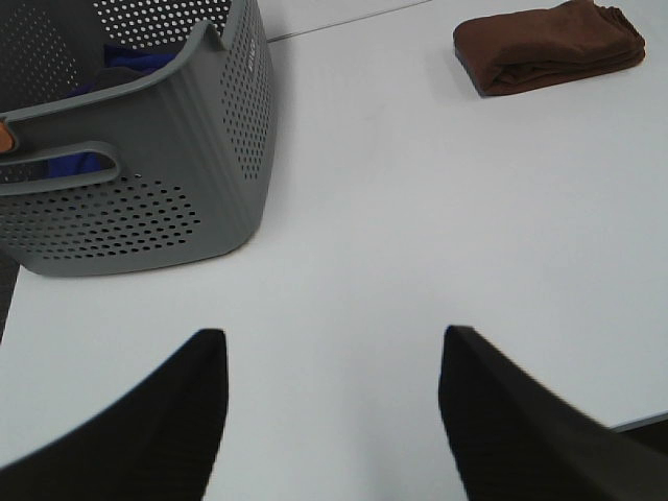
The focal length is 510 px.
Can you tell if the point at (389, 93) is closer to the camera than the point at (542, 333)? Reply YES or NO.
NO
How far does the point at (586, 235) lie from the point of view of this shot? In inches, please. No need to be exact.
Around 17 inches
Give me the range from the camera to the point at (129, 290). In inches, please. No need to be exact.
Around 18 inches
